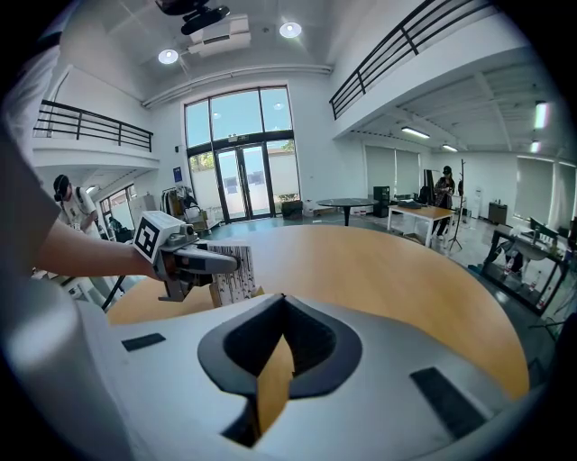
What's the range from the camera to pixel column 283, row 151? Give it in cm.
378.7 cm from the camera.
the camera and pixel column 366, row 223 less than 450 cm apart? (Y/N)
Y
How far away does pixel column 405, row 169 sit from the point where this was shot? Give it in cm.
Close to 401.8 cm.
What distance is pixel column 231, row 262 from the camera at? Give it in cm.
I'd say 19.1 cm.
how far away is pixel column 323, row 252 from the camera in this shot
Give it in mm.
Its depth is about 414 mm.
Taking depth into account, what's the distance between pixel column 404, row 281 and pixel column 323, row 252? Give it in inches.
It's about 9.3 in.
